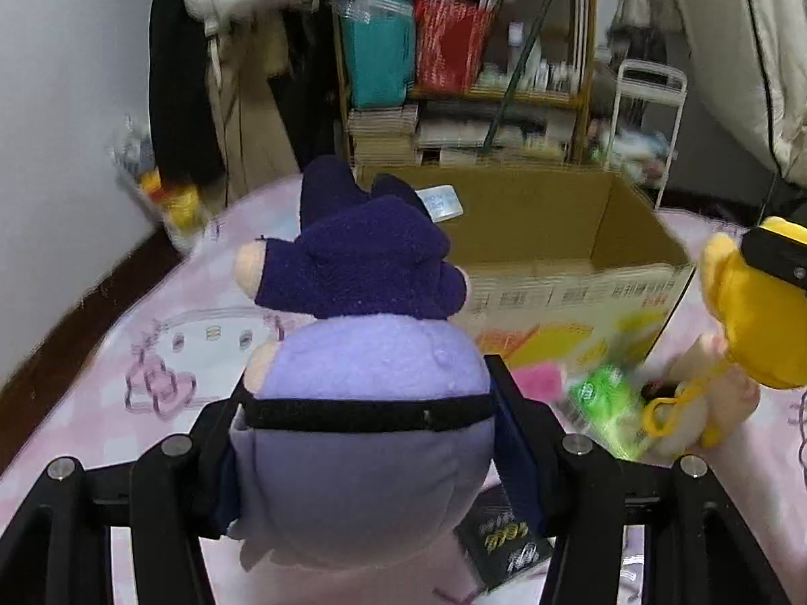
Q1. Where the green packet at (602,406) is the reference, is the purple doll at (354,476) right or left of it in the photo?
A1. left

Q2. the move from the purple doll at (354,476) to the box at (568,256) in camera left/right, up/down, forward/back? Measure in mm.
A2. right: 199, then up: 41, then forward: 324

Q3. Is the green packet at (602,406) at a smaller or larger distance from the camera than the box at (568,256)? Say closer or farther.
A3. closer

Q4. Is the purple doll at (354,476) less than 30 mm wide?
A4. no

